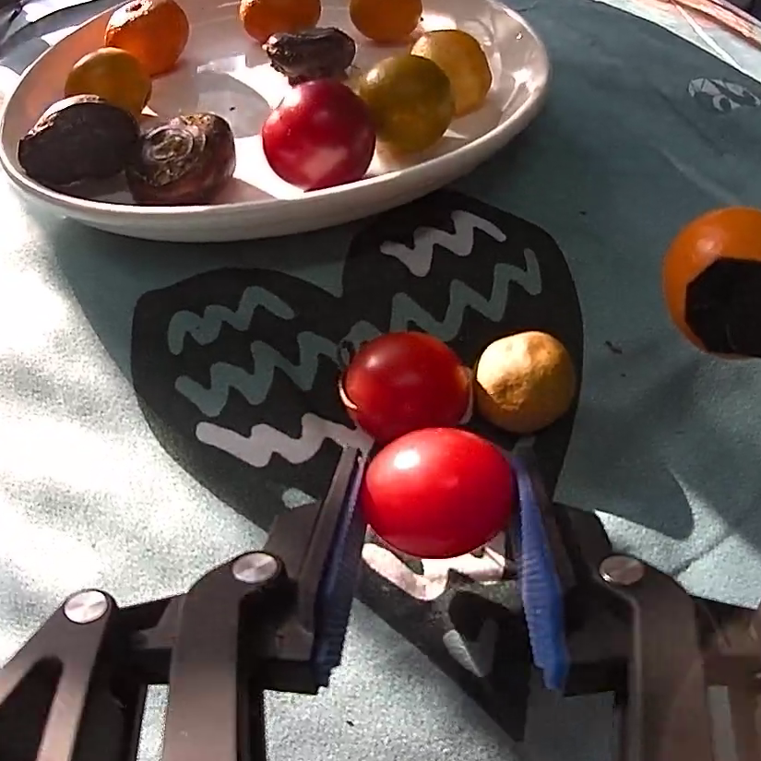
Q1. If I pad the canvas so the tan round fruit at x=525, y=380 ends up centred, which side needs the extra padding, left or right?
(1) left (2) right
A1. 2

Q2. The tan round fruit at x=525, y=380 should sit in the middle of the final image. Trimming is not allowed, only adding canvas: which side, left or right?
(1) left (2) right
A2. 2

